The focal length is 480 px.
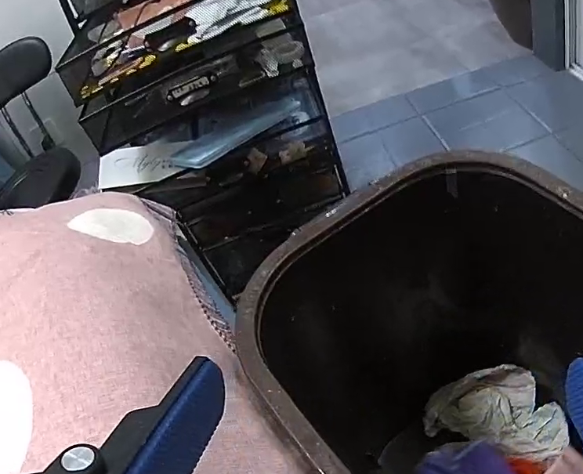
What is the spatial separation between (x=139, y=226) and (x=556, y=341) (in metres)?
0.337

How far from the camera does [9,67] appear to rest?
1.004 m

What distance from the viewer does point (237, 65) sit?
617 mm

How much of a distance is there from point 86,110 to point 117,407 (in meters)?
0.518

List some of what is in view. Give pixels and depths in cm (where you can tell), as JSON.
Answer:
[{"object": "black wire cart", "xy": [191, 80]}, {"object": "black chair", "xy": [18, 124], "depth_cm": 114.6}, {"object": "pink polka-dot blanket", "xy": [42, 315], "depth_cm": 23.3}]

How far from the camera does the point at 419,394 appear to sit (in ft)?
1.463

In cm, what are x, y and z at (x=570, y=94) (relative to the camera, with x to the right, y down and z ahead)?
(88.4, -47.2, 132.2)

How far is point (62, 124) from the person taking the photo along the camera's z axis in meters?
1.199

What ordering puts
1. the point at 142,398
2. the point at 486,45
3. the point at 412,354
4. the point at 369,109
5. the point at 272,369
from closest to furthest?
the point at 142,398 → the point at 272,369 → the point at 412,354 → the point at 369,109 → the point at 486,45

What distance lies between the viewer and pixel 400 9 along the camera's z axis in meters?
2.419

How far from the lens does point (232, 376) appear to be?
24.4 centimetres

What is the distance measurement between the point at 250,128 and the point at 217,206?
252mm

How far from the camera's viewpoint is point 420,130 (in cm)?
144.9

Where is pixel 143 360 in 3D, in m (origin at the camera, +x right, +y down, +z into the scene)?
(-0.072, 0.058, 0.218)

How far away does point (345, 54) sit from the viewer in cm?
215.6

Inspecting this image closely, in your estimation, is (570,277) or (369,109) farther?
(369,109)

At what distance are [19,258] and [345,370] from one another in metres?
0.247

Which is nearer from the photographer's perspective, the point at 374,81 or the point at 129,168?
the point at 129,168
